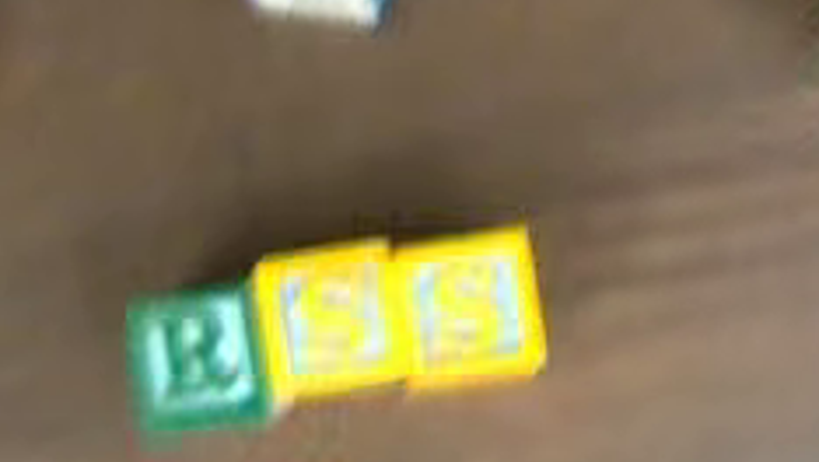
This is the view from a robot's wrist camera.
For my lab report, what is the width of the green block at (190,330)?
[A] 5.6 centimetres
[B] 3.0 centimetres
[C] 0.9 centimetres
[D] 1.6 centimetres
[B] 3.0 centimetres
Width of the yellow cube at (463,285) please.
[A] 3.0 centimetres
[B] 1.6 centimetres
[A] 3.0 centimetres
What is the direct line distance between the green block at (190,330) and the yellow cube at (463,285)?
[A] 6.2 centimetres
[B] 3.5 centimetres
[A] 6.2 centimetres
